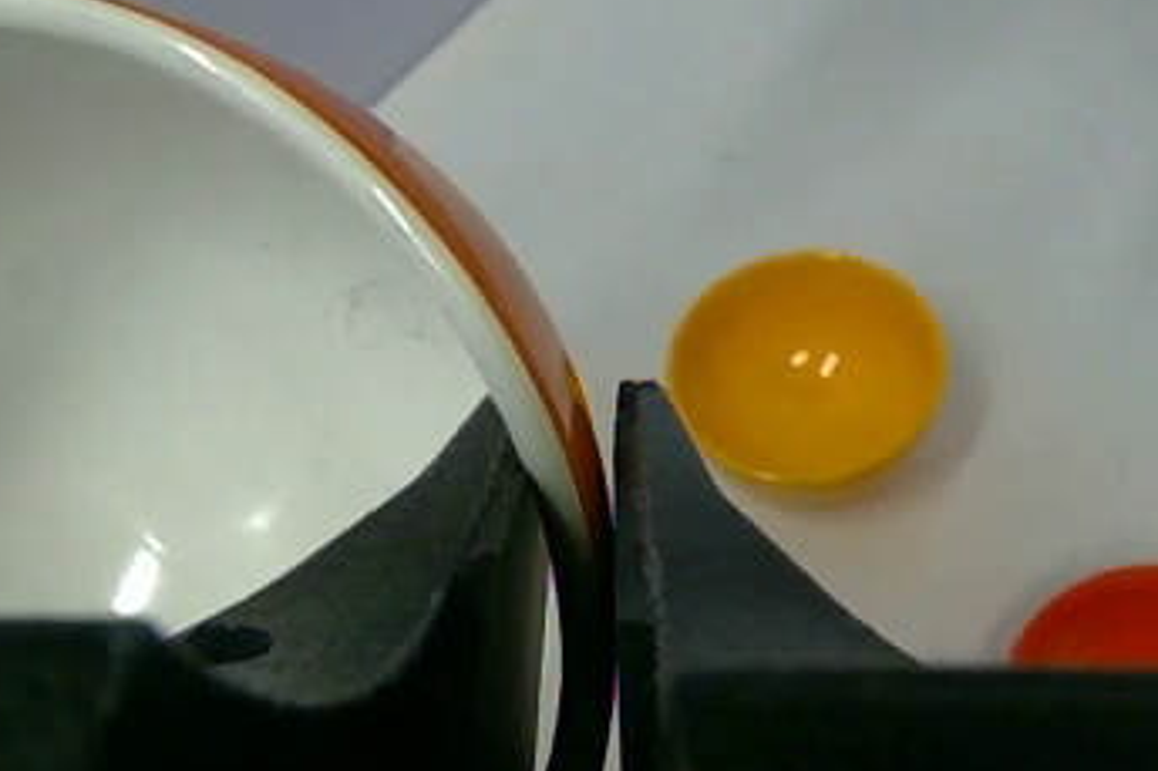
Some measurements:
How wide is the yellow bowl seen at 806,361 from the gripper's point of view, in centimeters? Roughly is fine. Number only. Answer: 11
